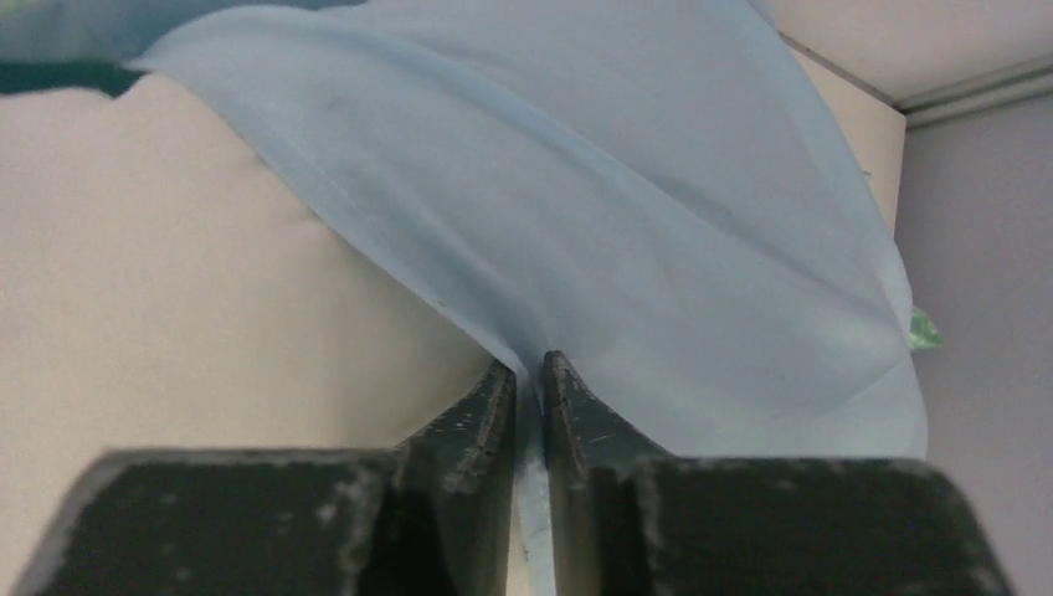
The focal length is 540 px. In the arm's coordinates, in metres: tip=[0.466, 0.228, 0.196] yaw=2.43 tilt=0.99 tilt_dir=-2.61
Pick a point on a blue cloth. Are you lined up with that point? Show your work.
Blue cloth: pixel (575, 158)
Spot straight below the gripper: (511, 359)
Error right in the picture ~ 0.022 m
Error up in the picture ~ 0.063 m
Picture right, in the arm's axes = (cos(yaw), sin(yaw)) = (cos(2.43), sin(2.43)) = (-0.757, 0.653)
Picture up, in the arm's axes = (-sin(yaw), cos(yaw)) = (-0.653, -0.757)
Move = error right * picture right + error up * picture up = 0.022 * (-0.757, 0.653) + 0.063 * (-0.653, -0.757) = (-0.058, -0.033) m
Target = tip + move = (0.466, 0.228) + (-0.058, -0.033) = (0.408, 0.195) m
Distance to move = sqrt((-0.058)**2 + (-0.033)**2) = 0.067 m
Lined up (within 0.02 m)? 0.067 >= 0.02, so no
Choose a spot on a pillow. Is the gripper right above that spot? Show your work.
Pillow: pixel (206, 329)
Spot straight below the gripper: (511, 359)
Error right in the picture ~ -0.080 m
Error up in the picture ~ 0.010 m
Picture right, in the arm's axes = (cos(yaw), sin(yaw)) = (cos(2.43), sin(2.43)) = (-0.757, 0.653)
Picture up, in the arm's axes = (-sin(yaw), cos(yaw)) = (-0.653, -0.757)
Move = error right * picture right + error up * picture up = -0.080 * (-0.757, 0.653) + 0.010 * (-0.653, -0.757) = (0.054, -0.060) m
Target = tip + move = (0.466, 0.228) + (0.054, -0.060) = (0.520, 0.168) m
Distance to move = sqrt(0.054**2 + (-0.060)**2) = 0.081 m
Lined up (within 0.02 m)? 0.081 >= 0.02, so no
